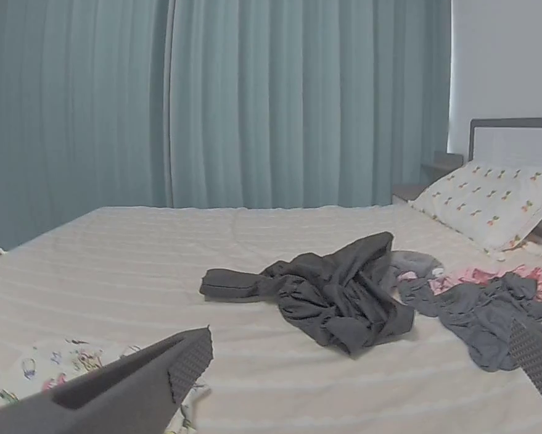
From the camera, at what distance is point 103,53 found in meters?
1.695

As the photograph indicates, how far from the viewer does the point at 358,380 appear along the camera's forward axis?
1.547 ft

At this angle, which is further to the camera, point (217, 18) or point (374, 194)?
point (374, 194)

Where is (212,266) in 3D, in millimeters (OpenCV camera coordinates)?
(-170, 142, 939)

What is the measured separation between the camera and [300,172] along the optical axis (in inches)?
71.57

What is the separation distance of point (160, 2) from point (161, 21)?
11.9 centimetres

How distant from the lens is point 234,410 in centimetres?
44.0

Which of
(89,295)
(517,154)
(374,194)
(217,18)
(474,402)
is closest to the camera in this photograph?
(474,402)

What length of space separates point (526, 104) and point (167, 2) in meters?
1.945

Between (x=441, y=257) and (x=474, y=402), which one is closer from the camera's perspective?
(x=474, y=402)

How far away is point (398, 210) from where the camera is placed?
144.4 cm

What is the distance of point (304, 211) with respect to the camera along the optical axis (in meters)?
1.529

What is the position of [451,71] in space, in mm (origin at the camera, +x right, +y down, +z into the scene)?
(1092, -895, 1617)

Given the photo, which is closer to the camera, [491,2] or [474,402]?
[474,402]

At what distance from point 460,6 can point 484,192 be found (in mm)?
1213

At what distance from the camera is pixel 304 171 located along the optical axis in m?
1.822

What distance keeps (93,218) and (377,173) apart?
60.86 inches

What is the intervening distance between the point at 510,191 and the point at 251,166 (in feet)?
4.367

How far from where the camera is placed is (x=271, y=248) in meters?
1.060

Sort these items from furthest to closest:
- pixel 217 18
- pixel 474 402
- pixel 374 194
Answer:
1. pixel 374 194
2. pixel 217 18
3. pixel 474 402

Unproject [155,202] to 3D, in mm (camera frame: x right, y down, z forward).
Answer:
(-692, -77, 1916)

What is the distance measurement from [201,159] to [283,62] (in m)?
0.717

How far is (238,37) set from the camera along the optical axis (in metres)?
1.634
